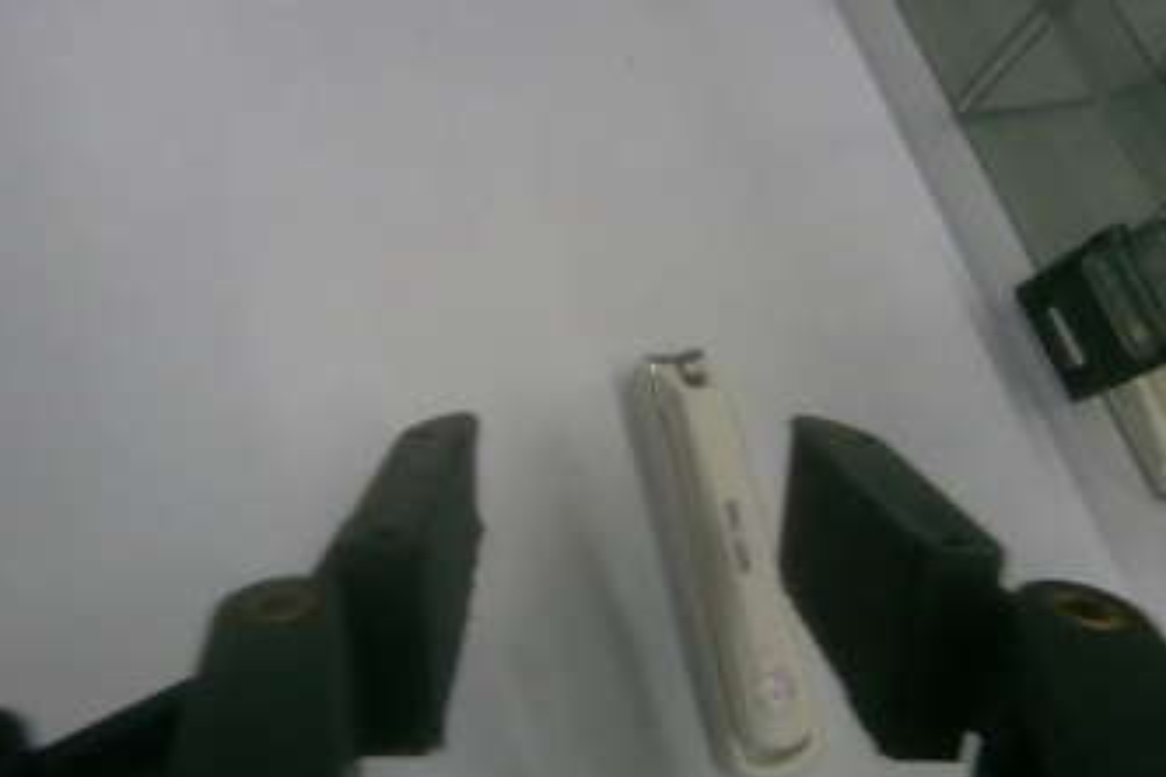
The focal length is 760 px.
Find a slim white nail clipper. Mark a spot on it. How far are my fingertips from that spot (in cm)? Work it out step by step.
Where the fingertips would meet: at (622, 464), depth ≈ 11.2 cm
Slim white nail clipper: at (719, 568), depth ≈ 12.4 cm
Ahead = object depth − fingertip depth = 12.4 − 11.2 = 1.2 cm
Right of the fingertips ≈ 1.7 cm
Down from the fingertips ≈ 1.8 cm
Straight-line distance = √(ahead² + right² + down²) = √(1.2² + 1.7² + 1.8²) = 2.8 cm
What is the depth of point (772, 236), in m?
0.16
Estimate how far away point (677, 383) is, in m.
0.14
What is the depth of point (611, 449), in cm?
13.9
